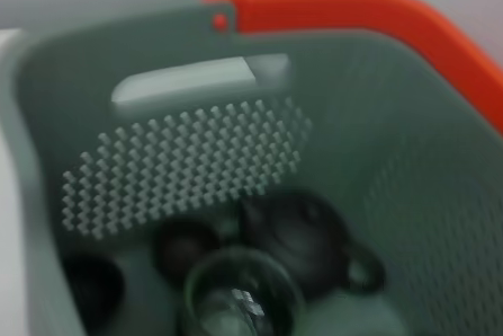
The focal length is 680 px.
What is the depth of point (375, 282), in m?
0.492
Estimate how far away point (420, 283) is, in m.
0.468
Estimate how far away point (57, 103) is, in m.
0.325
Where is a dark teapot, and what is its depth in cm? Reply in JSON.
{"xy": [292, 224], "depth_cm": 45.8}
